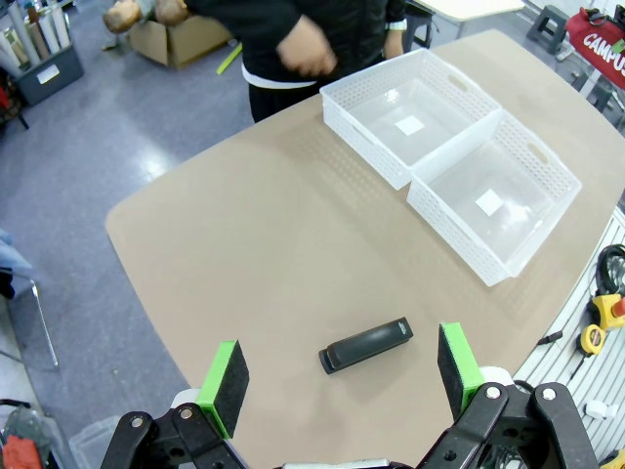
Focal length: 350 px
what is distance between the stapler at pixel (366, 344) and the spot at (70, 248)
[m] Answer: 1.667 m
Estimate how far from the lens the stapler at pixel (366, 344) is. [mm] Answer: 413 mm
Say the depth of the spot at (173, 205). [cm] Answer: 53.6 cm
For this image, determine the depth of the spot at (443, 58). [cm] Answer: 76.0 cm
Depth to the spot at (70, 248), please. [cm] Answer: 148.1 cm
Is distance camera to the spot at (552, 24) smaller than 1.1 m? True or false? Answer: False
